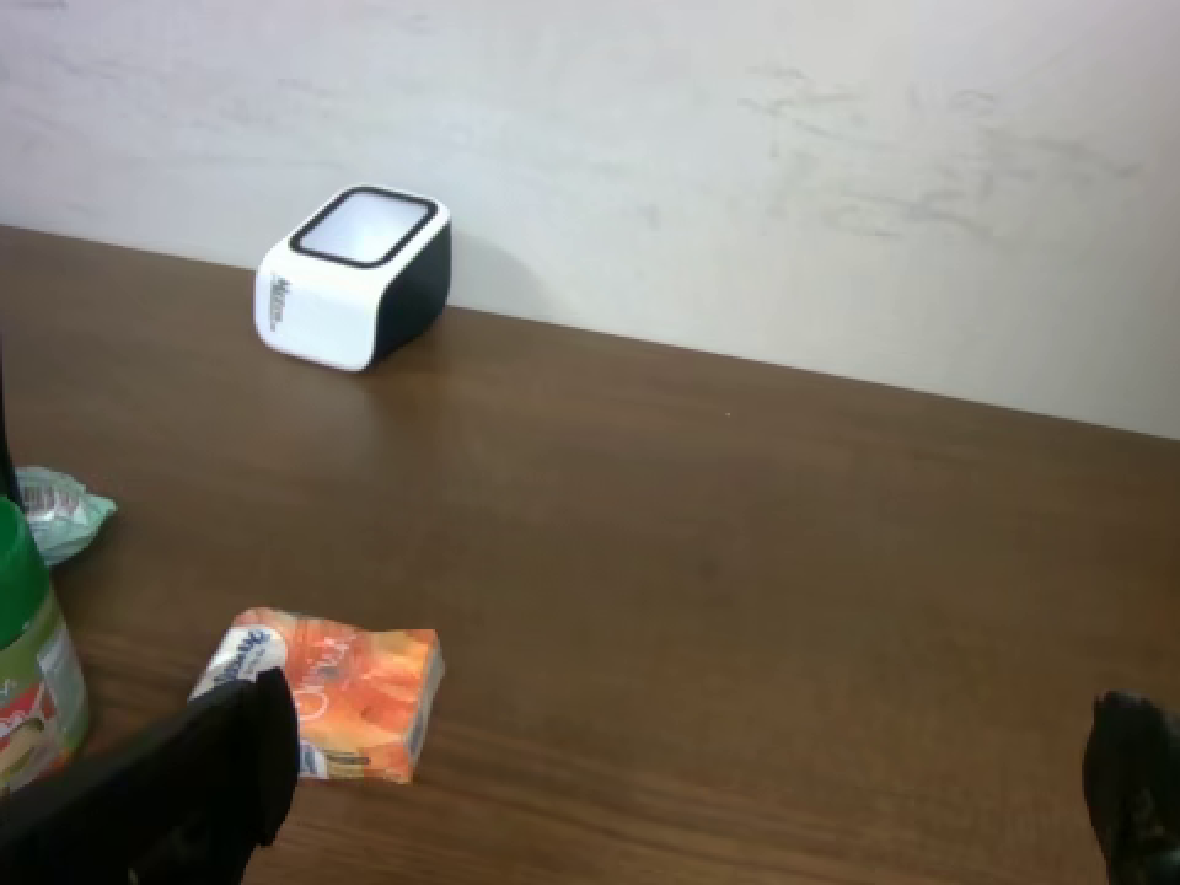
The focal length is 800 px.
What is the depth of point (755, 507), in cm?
45.0
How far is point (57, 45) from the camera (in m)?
0.583
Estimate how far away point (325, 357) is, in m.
0.516
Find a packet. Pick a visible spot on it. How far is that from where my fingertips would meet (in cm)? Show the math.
Where the fingertips would meet: pixel (669, 732), depth ≈ 9.5 cm
Packet: pixel (365, 674), depth ≈ 27.5 cm
Forward = object depth − fingertip depth = 27.5 − 9.5 = 18.0 cm
Right of the fingertips ≈ -10.6 cm
Down from the fingertips ≈ 4.7 cm
Straight-line distance = √(forward² + right² + down²) = √(18.0² + (-10.6)² + 4.7²) = 21.4 cm
